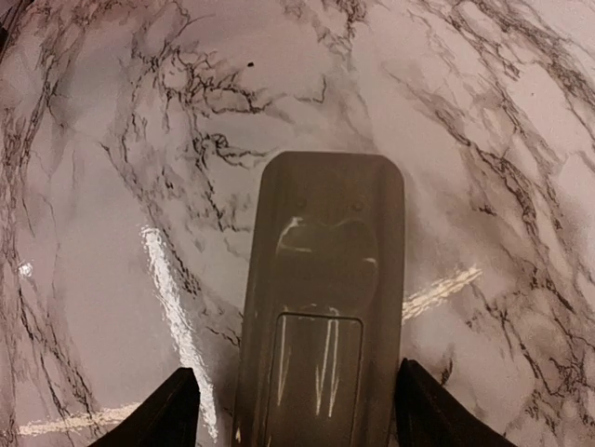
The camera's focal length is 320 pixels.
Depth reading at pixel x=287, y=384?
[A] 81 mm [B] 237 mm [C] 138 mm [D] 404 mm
A
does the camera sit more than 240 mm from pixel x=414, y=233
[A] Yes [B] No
B
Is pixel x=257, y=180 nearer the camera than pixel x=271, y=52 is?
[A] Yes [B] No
A
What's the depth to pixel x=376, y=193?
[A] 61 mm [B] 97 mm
B
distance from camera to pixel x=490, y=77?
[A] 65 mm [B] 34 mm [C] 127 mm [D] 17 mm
C
